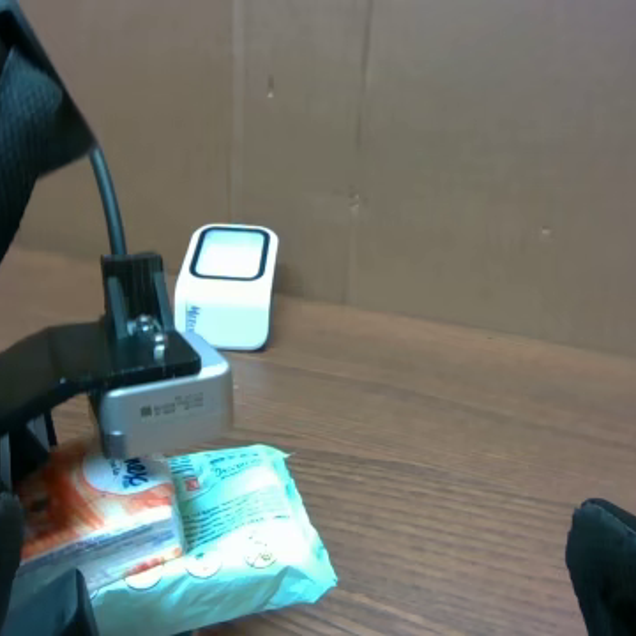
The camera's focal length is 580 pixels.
how much distance between gripper fingers and the teal packet at (253, 567)
Estimated at 106 mm.
